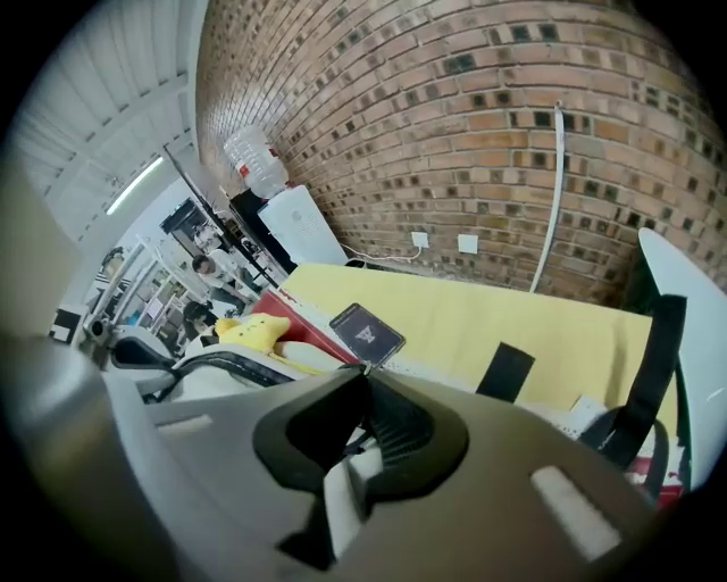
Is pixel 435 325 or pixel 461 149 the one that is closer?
pixel 435 325

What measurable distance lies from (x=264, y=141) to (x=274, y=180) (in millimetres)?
236

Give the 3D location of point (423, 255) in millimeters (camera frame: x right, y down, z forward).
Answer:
(312, -173, 935)

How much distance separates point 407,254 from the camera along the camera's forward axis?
101.3cm

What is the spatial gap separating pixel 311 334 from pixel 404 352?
0.123 metres

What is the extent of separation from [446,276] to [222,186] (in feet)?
13.097

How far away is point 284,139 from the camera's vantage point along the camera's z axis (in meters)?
0.808

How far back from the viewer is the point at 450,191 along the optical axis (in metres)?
0.575

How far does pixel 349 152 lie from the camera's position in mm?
688

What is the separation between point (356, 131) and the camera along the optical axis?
1.901 feet

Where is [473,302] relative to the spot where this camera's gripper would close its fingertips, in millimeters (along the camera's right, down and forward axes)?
(116, -35, 55)

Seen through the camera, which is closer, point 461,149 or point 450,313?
point 450,313

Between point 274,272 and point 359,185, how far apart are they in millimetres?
1848

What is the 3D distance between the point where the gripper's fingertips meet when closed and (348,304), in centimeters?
13.0

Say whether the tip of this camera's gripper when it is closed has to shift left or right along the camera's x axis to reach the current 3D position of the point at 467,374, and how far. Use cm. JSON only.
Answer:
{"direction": "right", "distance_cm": 8.9}

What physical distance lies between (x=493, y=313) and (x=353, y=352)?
0.148 m

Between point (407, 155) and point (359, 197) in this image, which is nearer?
point (407, 155)

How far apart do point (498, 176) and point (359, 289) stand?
591 millimetres

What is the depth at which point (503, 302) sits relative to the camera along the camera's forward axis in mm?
146

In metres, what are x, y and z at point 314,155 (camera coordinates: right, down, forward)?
(-0.304, -0.739, 0.811)

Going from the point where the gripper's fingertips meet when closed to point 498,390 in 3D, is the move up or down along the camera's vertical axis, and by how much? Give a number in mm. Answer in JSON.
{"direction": "down", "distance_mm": 28}

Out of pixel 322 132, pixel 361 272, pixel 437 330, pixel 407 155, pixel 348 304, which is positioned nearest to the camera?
pixel 437 330

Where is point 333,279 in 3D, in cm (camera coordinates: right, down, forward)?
(-5.8, -1.1, 28.6)

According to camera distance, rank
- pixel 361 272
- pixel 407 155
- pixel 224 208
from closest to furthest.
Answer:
pixel 361 272 → pixel 407 155 → pixel 224 208

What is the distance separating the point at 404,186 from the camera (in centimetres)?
68.1

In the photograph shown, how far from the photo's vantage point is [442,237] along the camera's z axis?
2.497 ft

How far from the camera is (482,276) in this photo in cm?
77.1
